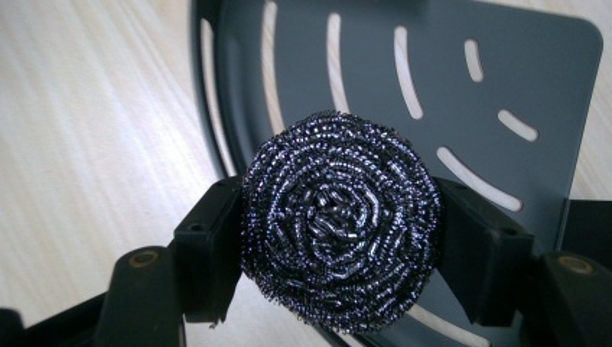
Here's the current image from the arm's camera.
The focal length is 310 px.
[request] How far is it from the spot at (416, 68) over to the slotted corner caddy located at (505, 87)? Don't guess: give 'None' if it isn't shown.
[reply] 5.2 centimetres
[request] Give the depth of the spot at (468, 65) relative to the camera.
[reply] 18.3 centimetres
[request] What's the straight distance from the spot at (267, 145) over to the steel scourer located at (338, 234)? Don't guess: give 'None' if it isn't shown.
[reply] 2.6 centimetres
